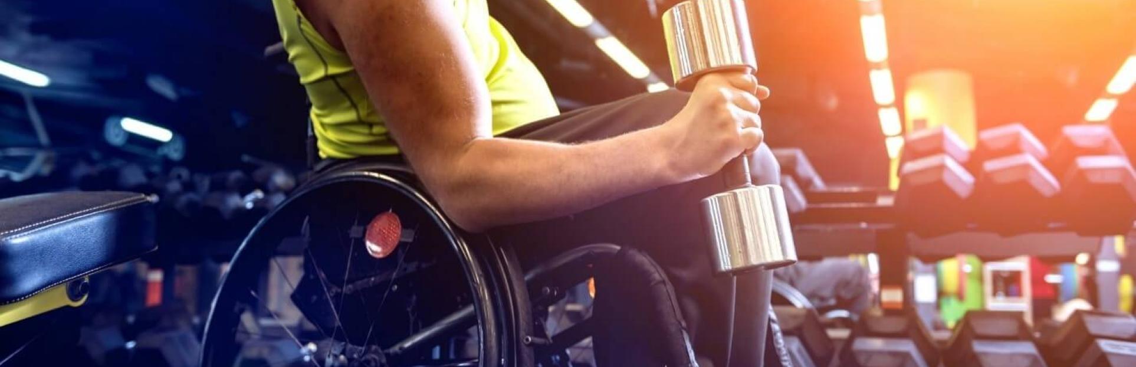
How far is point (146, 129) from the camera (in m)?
3.697
